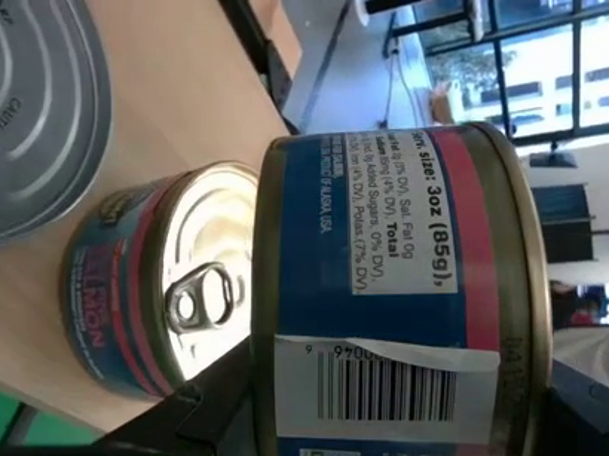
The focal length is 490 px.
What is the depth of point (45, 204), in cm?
11.4
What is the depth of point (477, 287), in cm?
7.8
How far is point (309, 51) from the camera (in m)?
2.667
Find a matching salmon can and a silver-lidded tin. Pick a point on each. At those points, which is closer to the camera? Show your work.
Matching salmon can: at (401, 324), depth ≈ 7.6 cm
Silver-lidded tin: at (156, 262), depth ≈ 13.4 cm
Depths: 7.6 < 13.4
Closer to the camera: matching salmon can
